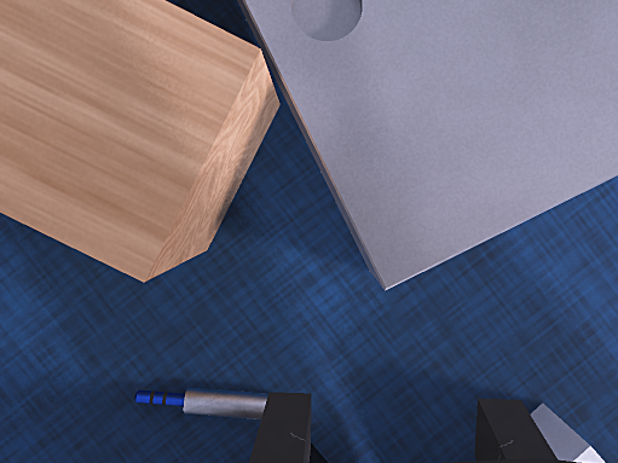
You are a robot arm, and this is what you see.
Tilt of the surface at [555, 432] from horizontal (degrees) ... 90°
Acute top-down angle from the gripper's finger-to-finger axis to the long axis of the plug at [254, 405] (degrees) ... 4°
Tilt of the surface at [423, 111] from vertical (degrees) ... 90°
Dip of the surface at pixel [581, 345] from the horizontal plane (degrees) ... 0°
